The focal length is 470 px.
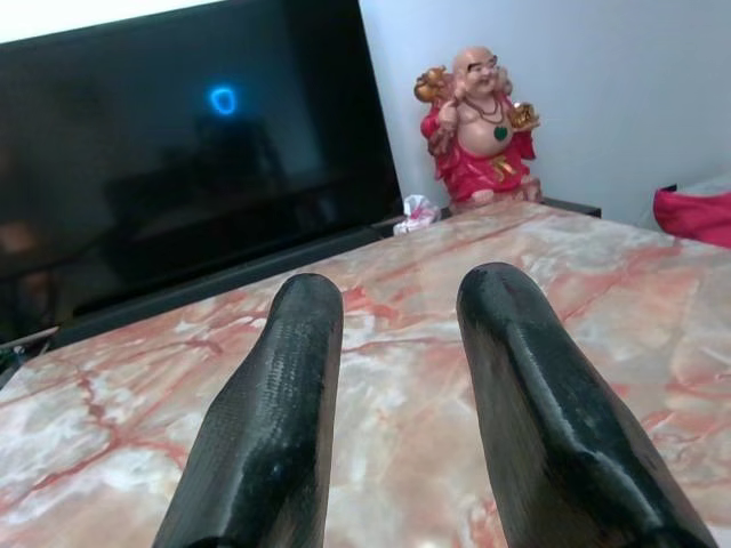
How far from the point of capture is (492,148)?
48.56 inches

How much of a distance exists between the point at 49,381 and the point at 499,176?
1.080 meters

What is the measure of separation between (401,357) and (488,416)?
0.385 meters

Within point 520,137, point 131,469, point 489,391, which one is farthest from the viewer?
point 520,137

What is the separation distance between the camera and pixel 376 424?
1.260ft

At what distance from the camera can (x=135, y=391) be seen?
55.0 centimetres

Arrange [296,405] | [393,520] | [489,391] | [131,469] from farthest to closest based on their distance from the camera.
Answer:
1. [131,469]
2. [393,520]
3. [489,391]
4. [296,405]

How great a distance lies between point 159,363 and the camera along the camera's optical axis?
1.985 ft

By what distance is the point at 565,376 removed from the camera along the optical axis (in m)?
0.066

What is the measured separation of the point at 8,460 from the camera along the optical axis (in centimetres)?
47.7

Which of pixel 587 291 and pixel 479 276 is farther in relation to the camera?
pixel 587 291

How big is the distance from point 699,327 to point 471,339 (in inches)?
15.64

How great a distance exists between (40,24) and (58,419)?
0.934 m

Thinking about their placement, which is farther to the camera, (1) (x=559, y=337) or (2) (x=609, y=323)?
(2) (x=609, y=323)

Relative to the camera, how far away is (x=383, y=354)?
483 millimetres

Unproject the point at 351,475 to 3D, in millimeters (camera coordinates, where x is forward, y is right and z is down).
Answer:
(338, -13, 148)

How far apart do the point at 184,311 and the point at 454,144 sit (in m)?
0.816

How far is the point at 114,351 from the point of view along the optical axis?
0.683 m

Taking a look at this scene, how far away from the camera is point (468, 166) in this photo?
1.243m

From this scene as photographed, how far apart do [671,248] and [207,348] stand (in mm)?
585

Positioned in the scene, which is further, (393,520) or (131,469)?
(131,469)

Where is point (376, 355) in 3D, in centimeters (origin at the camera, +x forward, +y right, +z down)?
(48.4, 0.7, 8.6)

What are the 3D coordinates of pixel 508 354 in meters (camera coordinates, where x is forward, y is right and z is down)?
(0.074, 0.022, 0.013)
